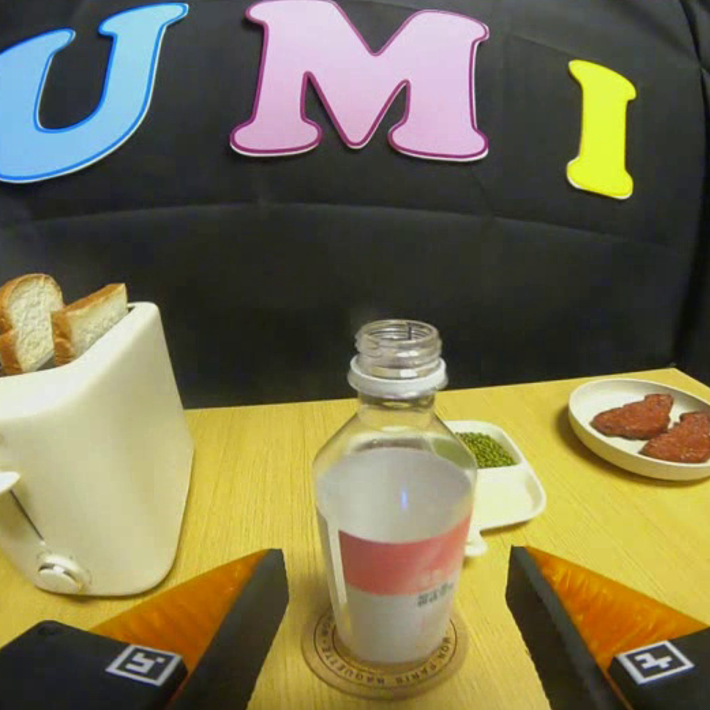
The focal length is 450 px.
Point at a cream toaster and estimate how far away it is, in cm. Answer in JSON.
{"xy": [63, 442], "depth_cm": 16.4}
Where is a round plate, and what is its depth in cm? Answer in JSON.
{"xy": [603, 394], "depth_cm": 51.4}
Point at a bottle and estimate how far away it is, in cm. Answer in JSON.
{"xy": [397, 469], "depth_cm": 13.6}
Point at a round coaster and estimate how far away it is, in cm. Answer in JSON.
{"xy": [367, 680], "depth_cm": 17.6}
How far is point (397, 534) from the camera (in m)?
0.134
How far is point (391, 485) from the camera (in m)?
0.134
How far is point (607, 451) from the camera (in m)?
0.393
